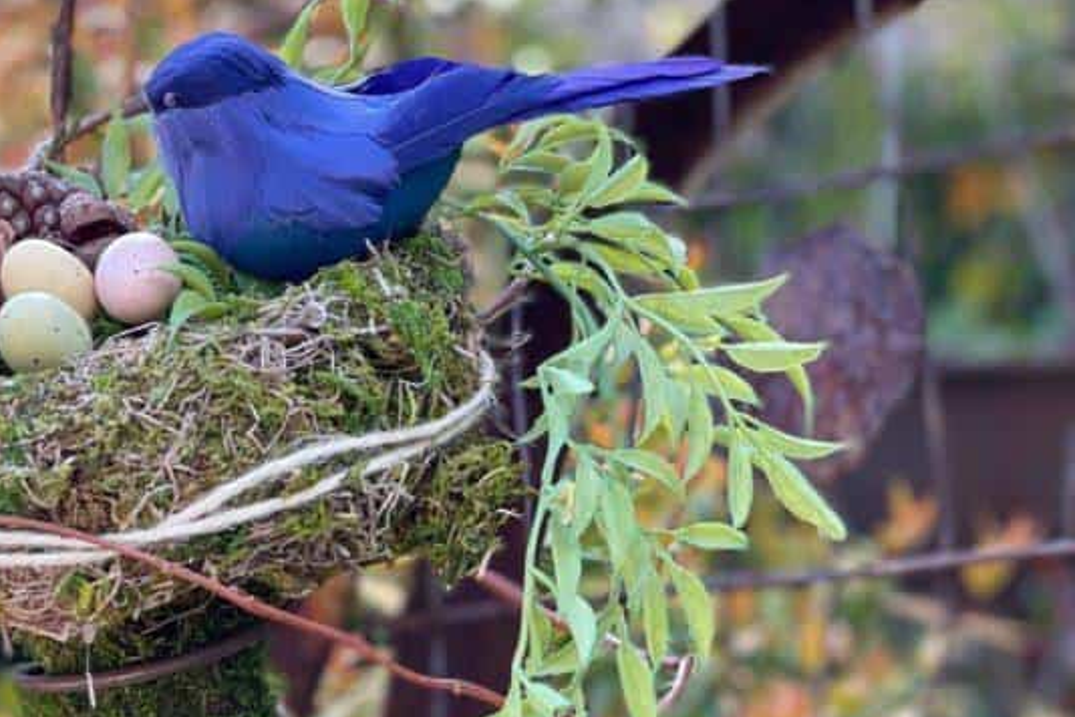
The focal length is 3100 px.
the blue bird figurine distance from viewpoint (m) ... 0.564
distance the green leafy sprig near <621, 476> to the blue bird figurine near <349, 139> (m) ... 0.079
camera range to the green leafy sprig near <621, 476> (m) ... 0.573
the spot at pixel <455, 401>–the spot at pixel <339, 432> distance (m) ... 0.029
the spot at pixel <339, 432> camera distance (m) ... 0.551
